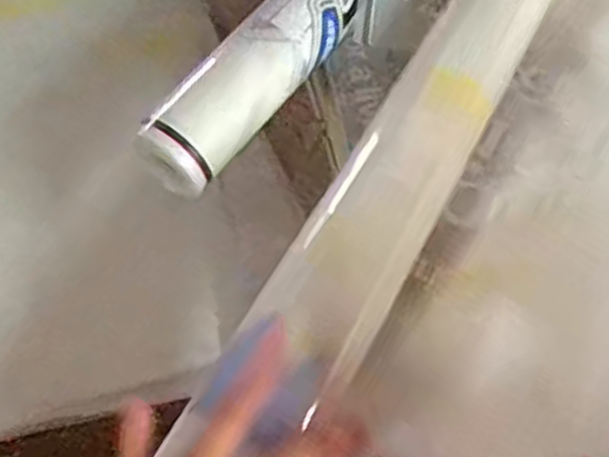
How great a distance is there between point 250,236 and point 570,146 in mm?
257

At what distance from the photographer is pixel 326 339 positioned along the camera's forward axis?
0.342 m

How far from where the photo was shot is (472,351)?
1.105 ft

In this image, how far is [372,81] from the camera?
487mm

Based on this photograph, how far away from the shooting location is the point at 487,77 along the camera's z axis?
17.03 inches

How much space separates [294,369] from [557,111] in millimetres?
235

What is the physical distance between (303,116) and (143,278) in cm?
17.1

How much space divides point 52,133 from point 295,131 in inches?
8.56

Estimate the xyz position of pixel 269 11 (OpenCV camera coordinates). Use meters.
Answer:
(-0.020, -0.130, 0.446)

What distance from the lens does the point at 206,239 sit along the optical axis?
56.7cm

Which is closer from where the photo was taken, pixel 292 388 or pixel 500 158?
pixel 292 388

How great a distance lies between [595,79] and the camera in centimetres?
44.6

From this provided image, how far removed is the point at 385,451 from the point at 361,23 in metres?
0.271

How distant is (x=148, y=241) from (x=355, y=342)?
0.249 metres

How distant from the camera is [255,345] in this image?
1.111 ft

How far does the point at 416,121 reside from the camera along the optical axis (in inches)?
16.10

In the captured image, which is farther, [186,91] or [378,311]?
[186,91]

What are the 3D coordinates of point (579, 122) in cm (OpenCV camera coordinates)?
(16.0, -6.1, 42.6)

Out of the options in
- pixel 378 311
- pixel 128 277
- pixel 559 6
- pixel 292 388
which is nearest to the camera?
pixel 292 388

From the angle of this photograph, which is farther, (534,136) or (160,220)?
(160,220)

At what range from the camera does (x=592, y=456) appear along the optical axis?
25.2cm

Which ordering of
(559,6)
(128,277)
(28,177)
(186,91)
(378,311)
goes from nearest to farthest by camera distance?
(378,311), (186,91), (559,6), (128,277), (28,177)

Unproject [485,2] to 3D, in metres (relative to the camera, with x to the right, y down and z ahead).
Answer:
(0.110, -0.138, 0.448)
